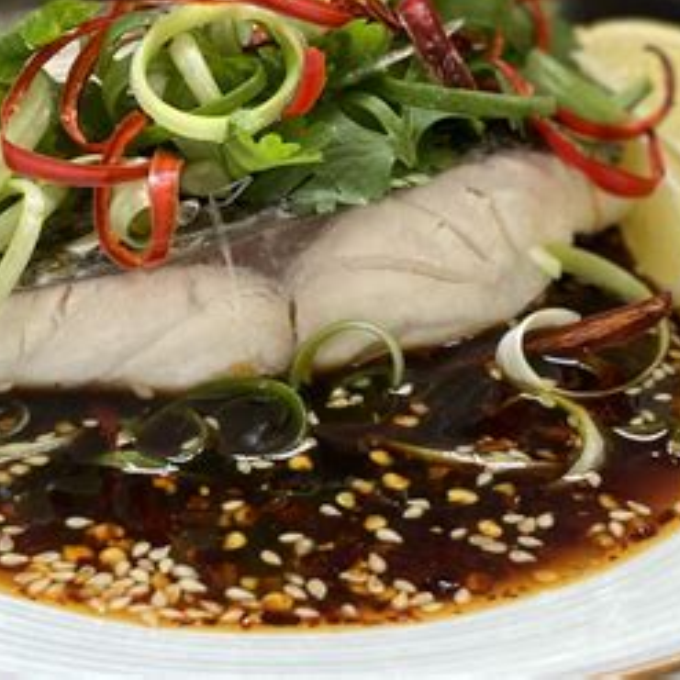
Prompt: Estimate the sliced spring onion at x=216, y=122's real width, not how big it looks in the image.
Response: 0.028 m

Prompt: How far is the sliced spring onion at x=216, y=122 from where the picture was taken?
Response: 0.399 m

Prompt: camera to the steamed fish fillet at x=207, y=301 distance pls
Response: 0.409 m

